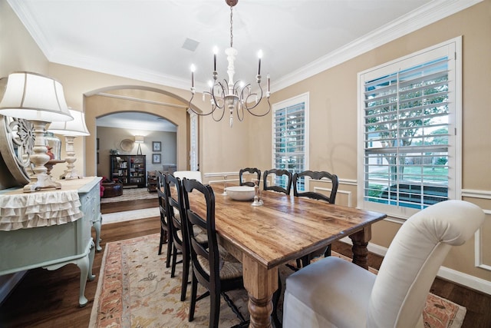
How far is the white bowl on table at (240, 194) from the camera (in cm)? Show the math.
Opposite edges: (226, 192), (254, 192)
Real span ~ 27.8 cm
Span in pixels = 254 - 226 = 28 px
Focal length ~ 190 px
Depth = focal length * real span / span in pixels = 190 * 27.8 / 28 = 188.6 cm
